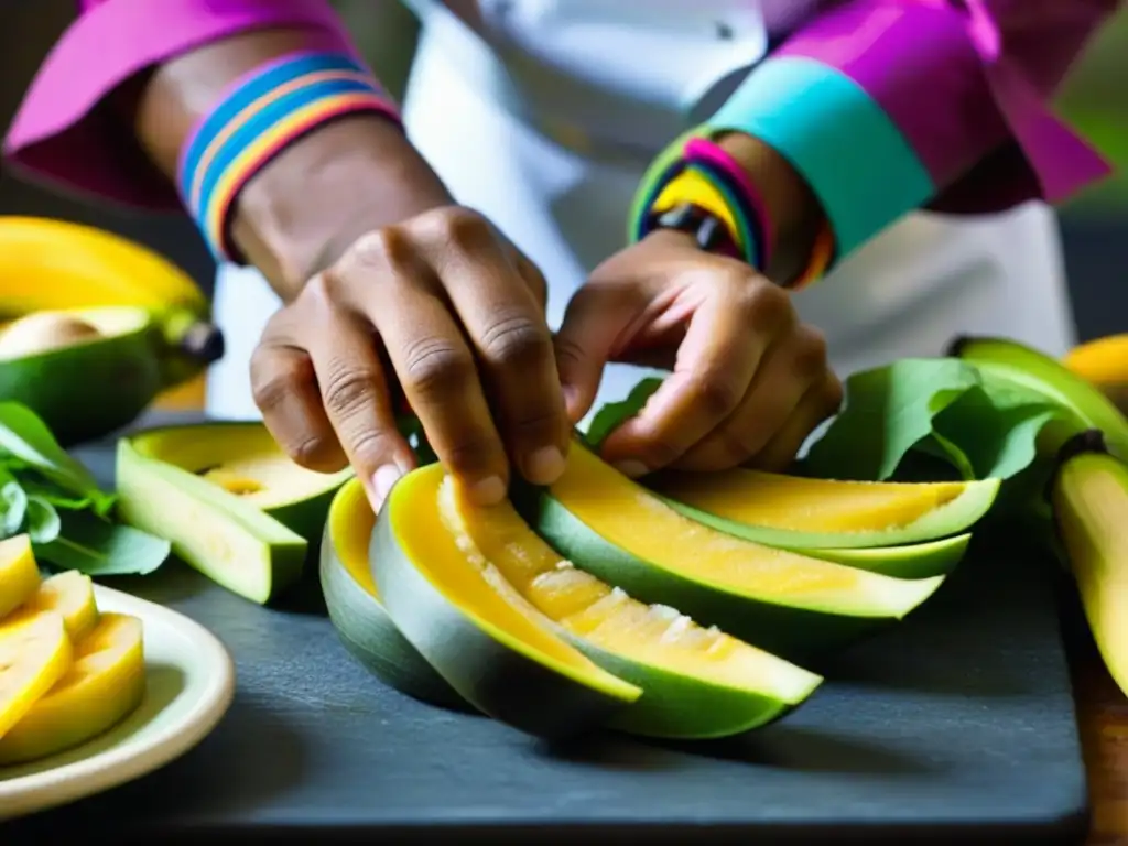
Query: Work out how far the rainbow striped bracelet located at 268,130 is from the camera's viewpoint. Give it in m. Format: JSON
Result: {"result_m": 0.728}
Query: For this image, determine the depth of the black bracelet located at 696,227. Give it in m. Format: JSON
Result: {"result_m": 0.738}
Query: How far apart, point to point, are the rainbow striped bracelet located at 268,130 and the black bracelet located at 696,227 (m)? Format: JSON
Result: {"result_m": 0.133}
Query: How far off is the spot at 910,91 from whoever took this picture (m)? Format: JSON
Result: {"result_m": 0.777}
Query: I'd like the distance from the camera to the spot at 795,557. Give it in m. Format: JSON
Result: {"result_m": 0.602}
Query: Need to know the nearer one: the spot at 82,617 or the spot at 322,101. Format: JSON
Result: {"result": "spot at 82,617"}
